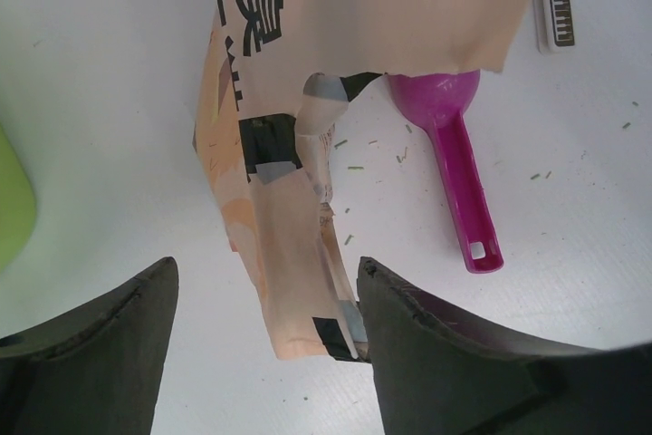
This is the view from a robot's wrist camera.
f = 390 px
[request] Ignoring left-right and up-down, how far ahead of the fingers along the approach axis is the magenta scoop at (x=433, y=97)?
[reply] Roughly 15.4 centimetres
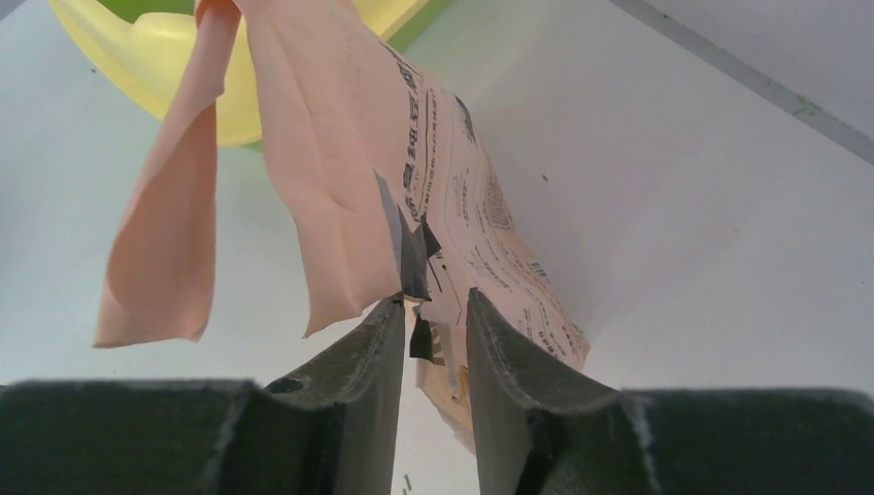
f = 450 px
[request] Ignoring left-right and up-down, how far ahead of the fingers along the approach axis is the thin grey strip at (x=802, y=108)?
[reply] Roughly 24.7 centimetres
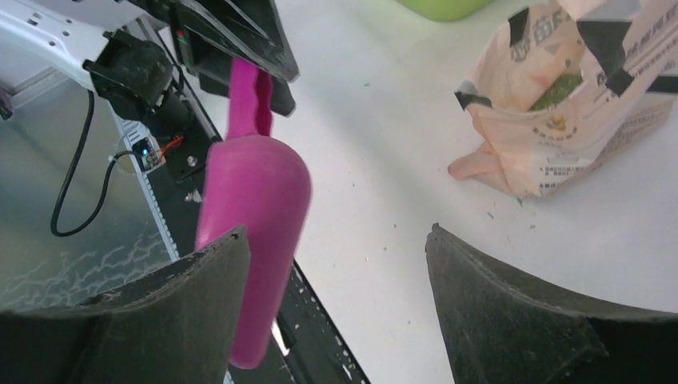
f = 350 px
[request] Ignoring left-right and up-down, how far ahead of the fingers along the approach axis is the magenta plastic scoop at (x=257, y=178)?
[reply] Roughly 2.7 centimetres
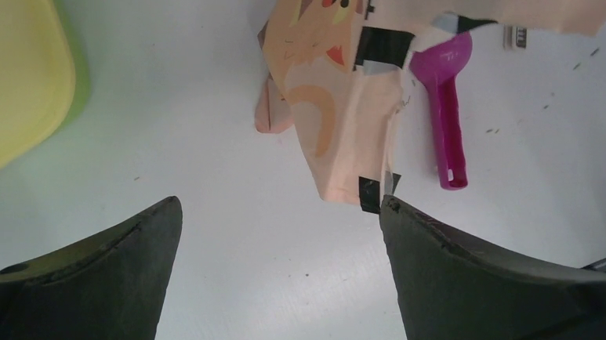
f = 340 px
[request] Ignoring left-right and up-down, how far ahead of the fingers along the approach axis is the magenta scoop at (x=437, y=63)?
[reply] Roughly 20.4 centimetres
